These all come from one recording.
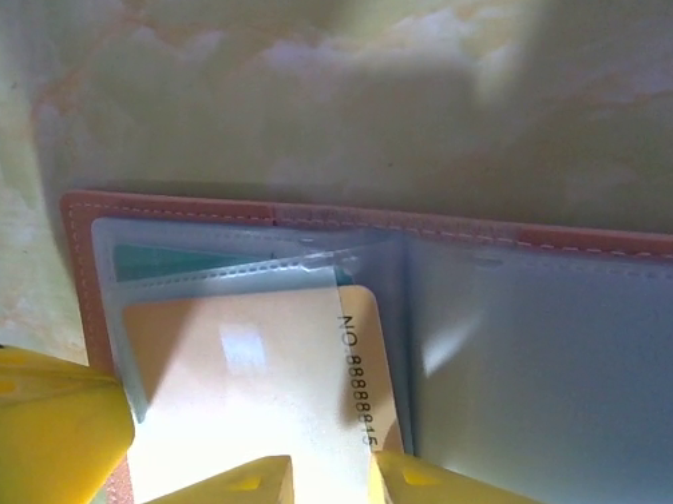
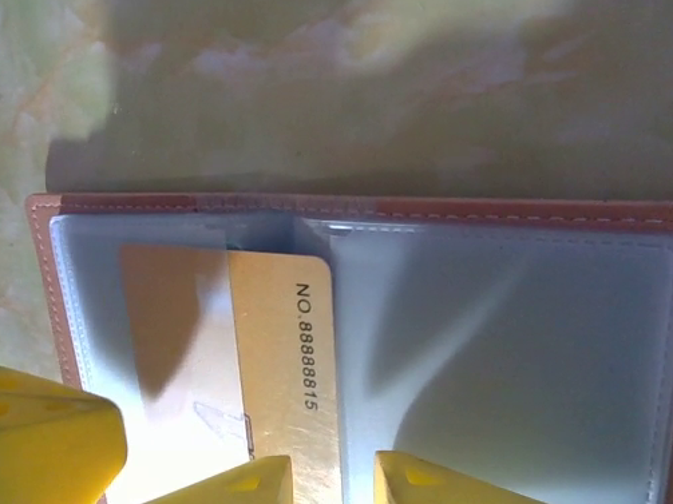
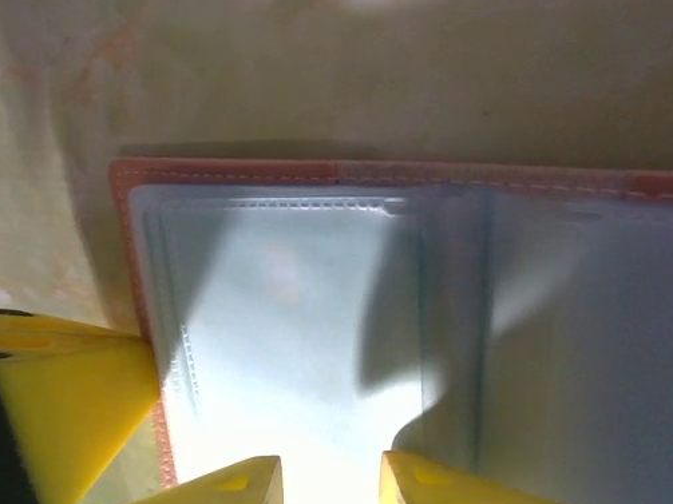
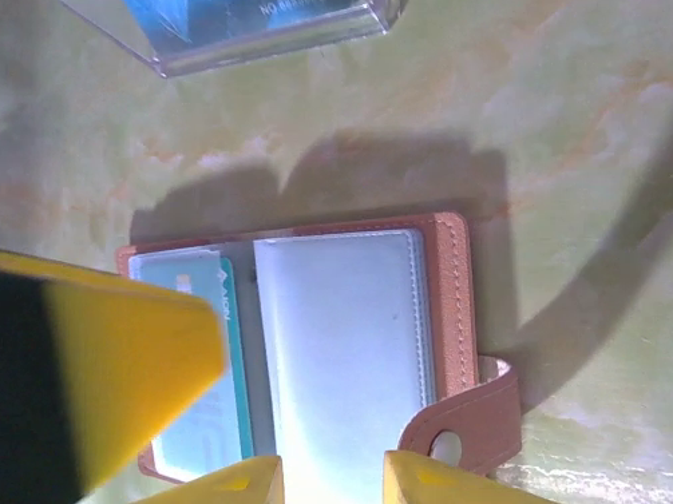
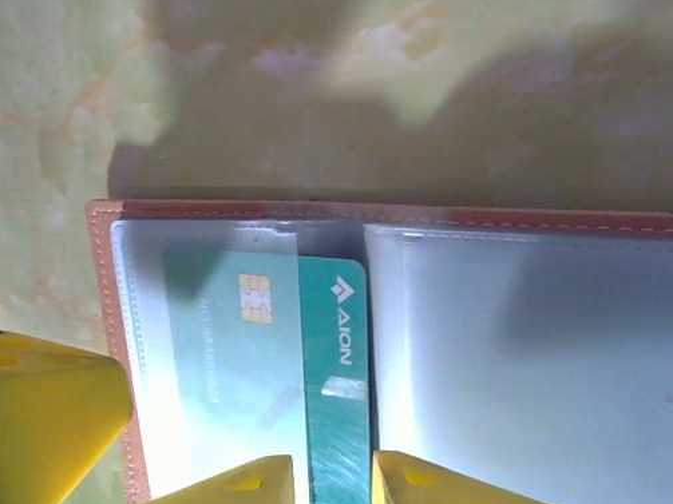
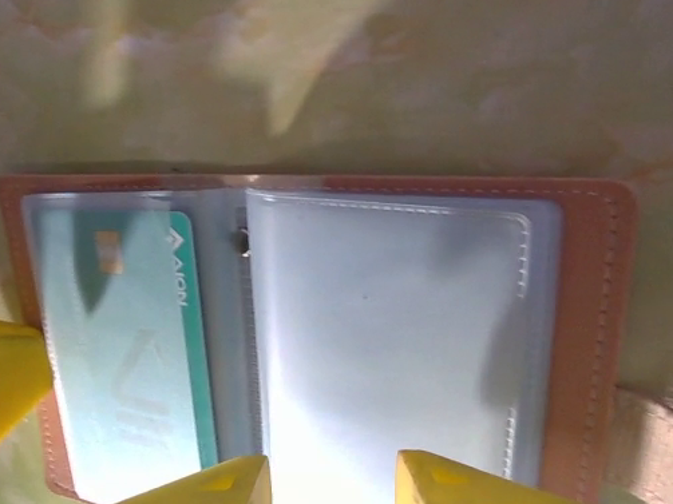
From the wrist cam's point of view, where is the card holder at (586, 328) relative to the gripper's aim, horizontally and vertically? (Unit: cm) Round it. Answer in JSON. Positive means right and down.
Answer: {"right_cm": 5, "down_cm": -2}
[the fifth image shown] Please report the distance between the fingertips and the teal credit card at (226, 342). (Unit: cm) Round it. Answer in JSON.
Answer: {"estimate_cm": 4}
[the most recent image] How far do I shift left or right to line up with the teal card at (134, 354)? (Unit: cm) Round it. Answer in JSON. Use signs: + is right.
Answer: {"right_cm": -5}
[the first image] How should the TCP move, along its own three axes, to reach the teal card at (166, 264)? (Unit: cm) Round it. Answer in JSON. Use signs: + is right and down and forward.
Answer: {"right_cm": -4, "down_cm": -3, "forward_cm": 3}
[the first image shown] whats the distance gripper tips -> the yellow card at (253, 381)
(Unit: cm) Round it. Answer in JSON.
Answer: {"estimate_cm": 3}
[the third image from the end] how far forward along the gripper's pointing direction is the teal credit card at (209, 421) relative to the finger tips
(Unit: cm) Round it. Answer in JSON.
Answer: {"estimate_cm": 9}
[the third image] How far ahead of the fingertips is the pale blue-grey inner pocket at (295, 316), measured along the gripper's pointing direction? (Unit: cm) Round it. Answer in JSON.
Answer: {"estimate_cm": 2}
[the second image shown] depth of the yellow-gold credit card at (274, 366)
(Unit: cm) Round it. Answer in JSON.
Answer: {"estimate_cm": 11}
